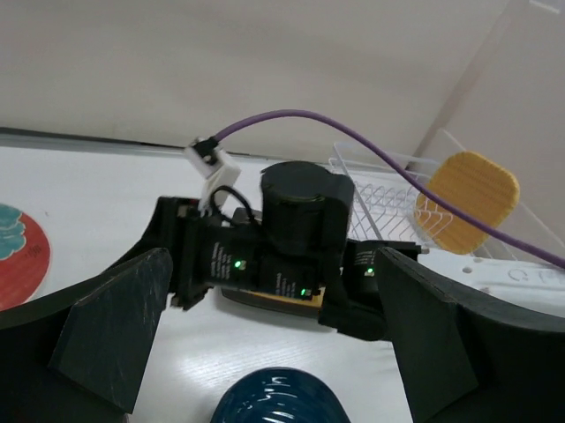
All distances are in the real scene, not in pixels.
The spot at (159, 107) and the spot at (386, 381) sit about 61.2 centimetres from each other.
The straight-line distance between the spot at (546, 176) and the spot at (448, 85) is 32.1 centimetres.
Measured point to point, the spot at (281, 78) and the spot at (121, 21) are 29.9 centimetres apart.
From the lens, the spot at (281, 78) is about 69.9 centimetres away.
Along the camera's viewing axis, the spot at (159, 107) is 65.1 centimetres out.
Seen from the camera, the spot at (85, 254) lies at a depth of 47.5 centimetres.
